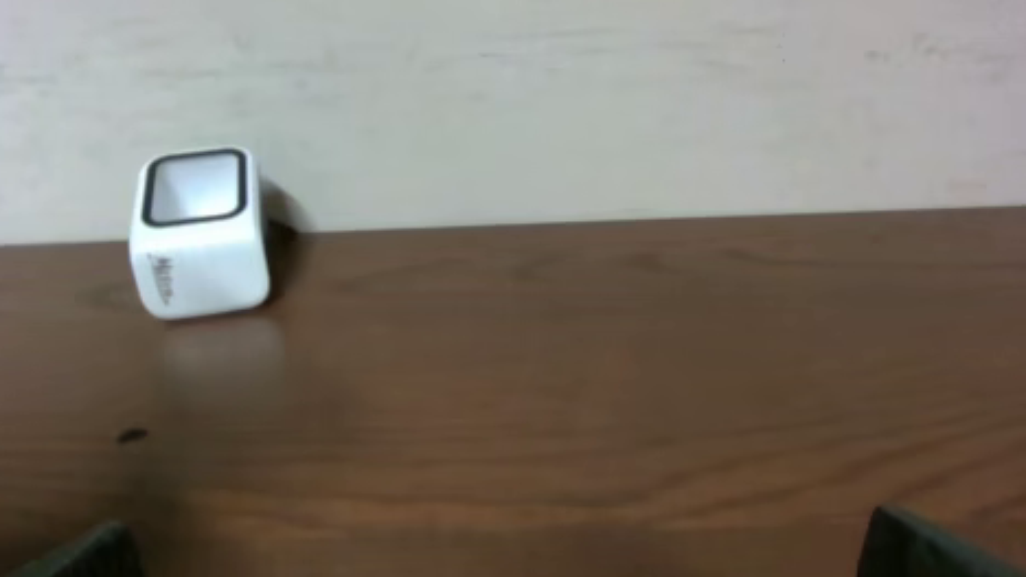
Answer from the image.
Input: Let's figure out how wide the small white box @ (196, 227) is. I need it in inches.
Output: Roughly 3.4 in
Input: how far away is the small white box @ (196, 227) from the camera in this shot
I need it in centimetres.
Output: Roughly 47.1 cm
